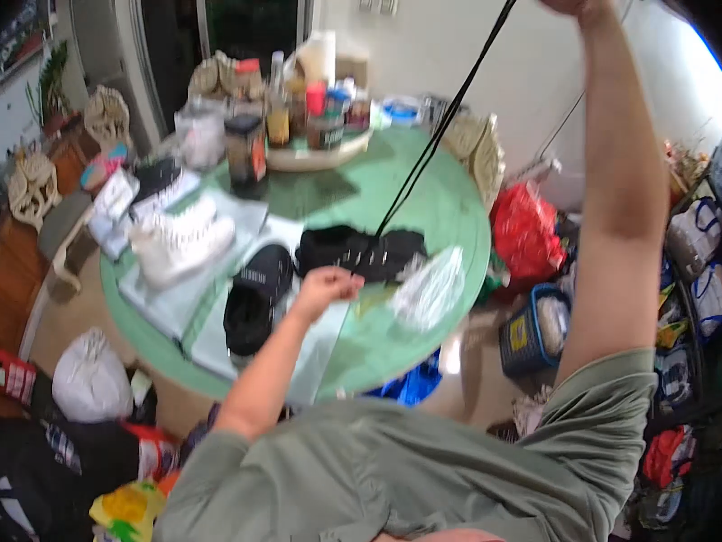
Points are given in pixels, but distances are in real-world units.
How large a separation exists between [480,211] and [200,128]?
927mm

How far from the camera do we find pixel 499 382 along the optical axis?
4.176 ft

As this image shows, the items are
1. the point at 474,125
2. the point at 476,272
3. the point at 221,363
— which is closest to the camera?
the point at 221,363

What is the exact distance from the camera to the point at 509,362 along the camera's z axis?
49.95 inches

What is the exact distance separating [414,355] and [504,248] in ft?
3.544

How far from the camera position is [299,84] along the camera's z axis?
29.77 inches

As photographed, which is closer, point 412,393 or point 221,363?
point 221,363

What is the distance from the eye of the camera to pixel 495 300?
1.563 meters

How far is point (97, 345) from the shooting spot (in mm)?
796

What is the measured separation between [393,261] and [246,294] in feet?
1.071

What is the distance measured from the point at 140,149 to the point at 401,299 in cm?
213.0

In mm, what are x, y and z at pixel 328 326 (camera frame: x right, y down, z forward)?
(-68, 115, 565)

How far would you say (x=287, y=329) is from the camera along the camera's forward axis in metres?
0.409

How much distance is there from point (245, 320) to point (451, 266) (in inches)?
17.75

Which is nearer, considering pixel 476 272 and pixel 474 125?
pixel 476 272

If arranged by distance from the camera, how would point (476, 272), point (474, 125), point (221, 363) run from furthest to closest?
point (474, 125) > point (476, 272) > point (221, 363)

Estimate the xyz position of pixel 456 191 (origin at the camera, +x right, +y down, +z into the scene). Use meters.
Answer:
(0.328, -0.273, 0.888)

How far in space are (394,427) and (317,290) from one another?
0.246 metres

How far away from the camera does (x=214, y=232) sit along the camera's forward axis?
0.597 meters

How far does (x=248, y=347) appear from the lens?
45.5cm

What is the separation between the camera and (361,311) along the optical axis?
0.619m

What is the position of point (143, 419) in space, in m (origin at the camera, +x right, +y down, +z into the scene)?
(-1.090, 0.741, 0.920)

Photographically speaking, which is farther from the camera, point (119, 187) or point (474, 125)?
point (474, 125)
